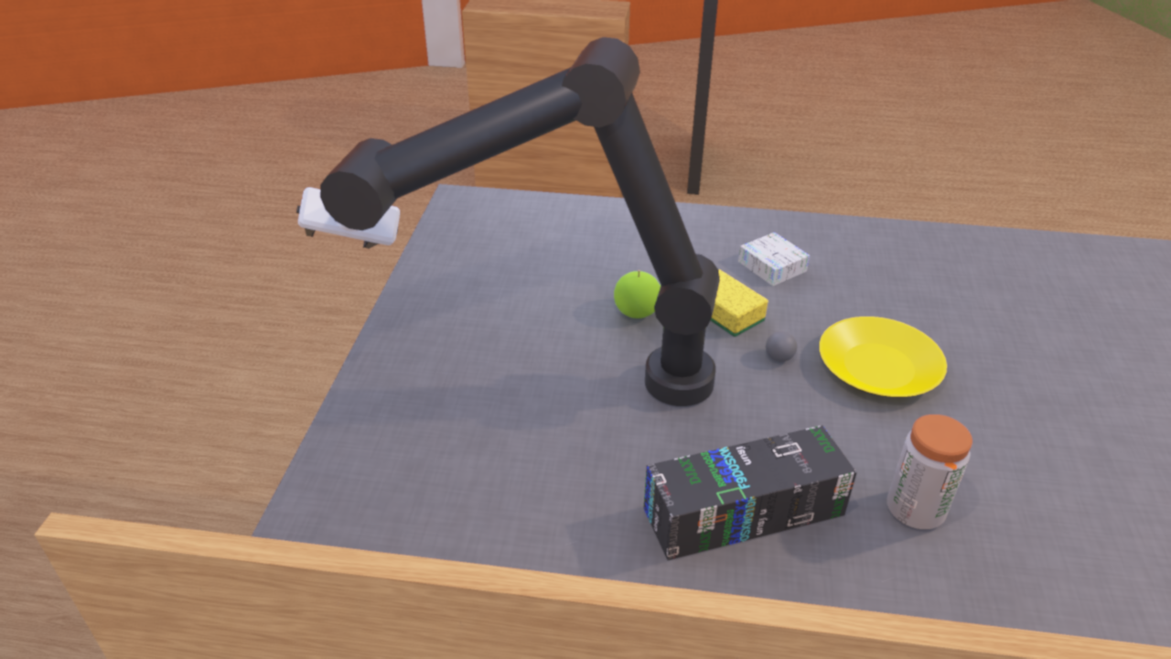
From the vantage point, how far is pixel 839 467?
92.9 centimetres

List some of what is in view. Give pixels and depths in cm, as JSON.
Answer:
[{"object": "plate", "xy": [883, 356], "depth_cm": 116.8}, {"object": "box", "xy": [773, 258], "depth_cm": 129.7}]

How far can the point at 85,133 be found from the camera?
3.50m

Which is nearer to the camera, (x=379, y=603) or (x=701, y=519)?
(x=379, y=603)

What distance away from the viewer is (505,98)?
889 mm

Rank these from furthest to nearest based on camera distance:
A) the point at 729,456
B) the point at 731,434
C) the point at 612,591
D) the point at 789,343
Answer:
the point at 789,343 > the point at 731,434 > the point at 729,456 > the point at 612,591

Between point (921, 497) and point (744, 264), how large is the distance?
1.648 ft

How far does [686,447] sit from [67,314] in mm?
2256

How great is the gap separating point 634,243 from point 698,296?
1.311 feet

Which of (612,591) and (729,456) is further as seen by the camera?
(729,456)

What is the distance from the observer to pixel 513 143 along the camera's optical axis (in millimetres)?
896

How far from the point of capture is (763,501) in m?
0.91

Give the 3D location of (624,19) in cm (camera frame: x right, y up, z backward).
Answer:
(11.5, 91.3, -266.2)

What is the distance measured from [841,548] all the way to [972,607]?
0.433 ft

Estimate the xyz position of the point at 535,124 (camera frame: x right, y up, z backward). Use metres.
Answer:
(-0.049, 0.202, -0.887)

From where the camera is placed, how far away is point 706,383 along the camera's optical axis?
1084 millimetres

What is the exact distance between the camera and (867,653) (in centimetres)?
58.2

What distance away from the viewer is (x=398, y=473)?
1010 millimetres
